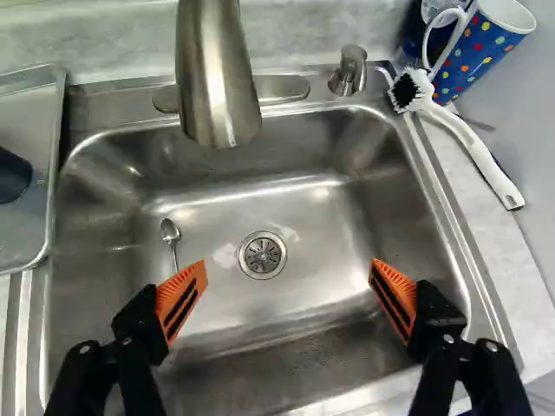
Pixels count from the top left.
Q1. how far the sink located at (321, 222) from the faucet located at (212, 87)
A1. 429 mm

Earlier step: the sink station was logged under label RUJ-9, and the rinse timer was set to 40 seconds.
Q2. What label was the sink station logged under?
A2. The sink station was logged under label RUJ-9.

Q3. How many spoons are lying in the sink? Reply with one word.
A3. One

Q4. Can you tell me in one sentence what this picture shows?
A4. A two-fingered gripper with orange tips is positioned over a stainless steel kitchen sink with a small spoon in it, with a brush and a polka-dot cup beside it.

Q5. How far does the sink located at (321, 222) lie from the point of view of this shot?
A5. 520 mm

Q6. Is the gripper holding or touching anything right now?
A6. The gripper is open and doesn't appear to be holding anything.

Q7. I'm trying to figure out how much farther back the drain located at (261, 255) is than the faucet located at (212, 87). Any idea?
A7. 369 mm

